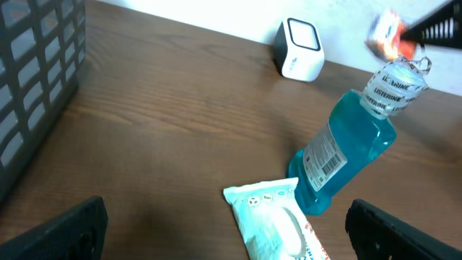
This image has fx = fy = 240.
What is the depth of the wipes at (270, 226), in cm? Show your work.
Physical size ≈ 6.2 cm
Edge pixels: (242, 238), (303, 213)
Apparent size = √((303 − 242)² + (238 − 213)²) = 66 px
Distance from the camera = focal length × physical size / apparent size = 240 × 6.2 / 66 = 22.5 cm
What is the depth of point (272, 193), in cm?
24.1
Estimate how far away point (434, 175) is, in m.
0.406
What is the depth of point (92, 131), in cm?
26.2
